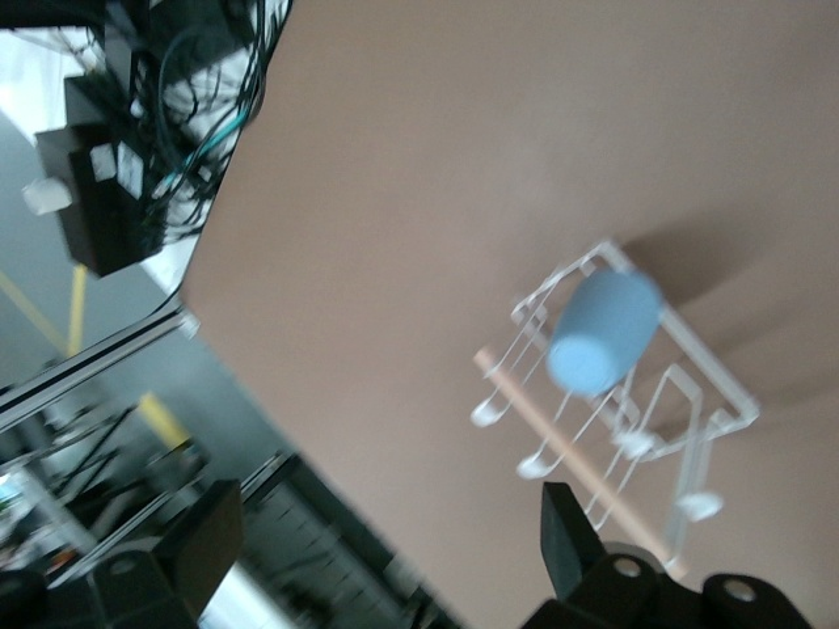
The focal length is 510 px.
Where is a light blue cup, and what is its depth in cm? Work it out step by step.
Pixel: (607, 326)
Opposite edges: (565, 309), (641, 354)
Size in the image = √((641 − 565)² + (354 − 309)²) = 88 px
Real size ≈ 6.6 cm
Distance from the camera = focal length × real size / size in the image = 510 × 6.6 / 88 = 38.2 cm
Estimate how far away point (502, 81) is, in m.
0.470
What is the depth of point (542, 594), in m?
0.824
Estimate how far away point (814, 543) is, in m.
0.532
